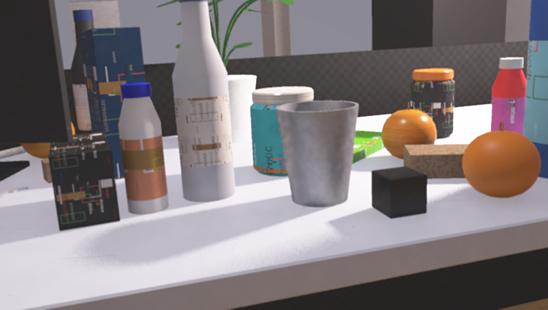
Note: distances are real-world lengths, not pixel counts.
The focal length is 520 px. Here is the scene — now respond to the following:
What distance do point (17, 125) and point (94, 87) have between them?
0.296 m

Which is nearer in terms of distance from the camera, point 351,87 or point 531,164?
point 531,164

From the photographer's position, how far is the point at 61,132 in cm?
41.1

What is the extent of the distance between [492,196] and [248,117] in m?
0.463

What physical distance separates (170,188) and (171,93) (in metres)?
0.486

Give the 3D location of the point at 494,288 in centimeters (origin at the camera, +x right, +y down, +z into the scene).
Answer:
(61.0, 37.0, 143.7)

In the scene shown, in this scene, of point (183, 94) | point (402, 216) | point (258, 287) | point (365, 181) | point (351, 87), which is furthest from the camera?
point (351, 87)

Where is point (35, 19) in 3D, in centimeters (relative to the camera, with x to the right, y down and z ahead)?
(-18.1, -10.3, 39.3)

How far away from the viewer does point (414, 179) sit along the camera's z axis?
48.9cm

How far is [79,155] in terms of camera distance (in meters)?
0.497

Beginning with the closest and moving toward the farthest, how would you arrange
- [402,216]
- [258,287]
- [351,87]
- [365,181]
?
[258,287] < [402,216] < [365,181] < [351,87]

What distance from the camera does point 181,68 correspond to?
548 mm

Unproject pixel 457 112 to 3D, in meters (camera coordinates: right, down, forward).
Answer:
(0.388, -0.091, 1.097)

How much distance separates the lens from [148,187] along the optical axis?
1.758ft

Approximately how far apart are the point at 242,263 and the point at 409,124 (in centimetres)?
35.9

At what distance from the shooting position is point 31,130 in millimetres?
414

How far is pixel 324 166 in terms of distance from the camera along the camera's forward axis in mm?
520

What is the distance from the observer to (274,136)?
0.645 metres

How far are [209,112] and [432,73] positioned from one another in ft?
1.380

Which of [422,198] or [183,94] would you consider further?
[183,94]

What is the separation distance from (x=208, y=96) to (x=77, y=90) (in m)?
0.384

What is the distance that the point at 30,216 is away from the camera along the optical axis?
55.5cm

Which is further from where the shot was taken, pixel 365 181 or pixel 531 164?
pixel 365 181
